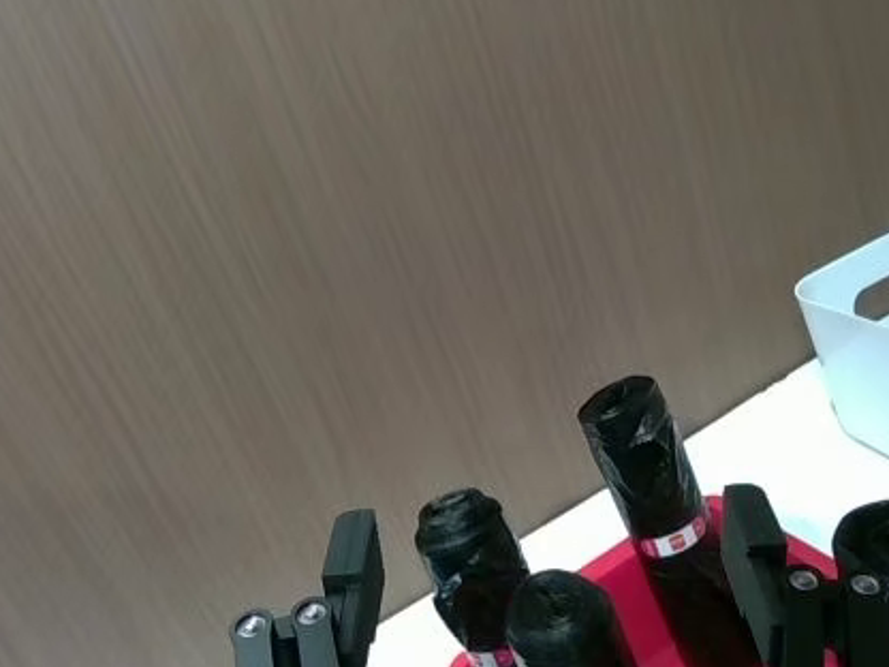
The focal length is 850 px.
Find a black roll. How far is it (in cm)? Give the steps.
Pixel: (567, 640)
Edge pixels: (520, 661), (618, 622)
Size in the image = √((618 - 520)² + (661 - 622)²) = 105 px
Actual size ≈ 3.6 cm
Depth = focal length × actual size / size in the image = 850 × 3.6 / 105 = 29.1 cm
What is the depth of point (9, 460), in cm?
46.3
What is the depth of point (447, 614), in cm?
35.6
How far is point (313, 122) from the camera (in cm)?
51.2
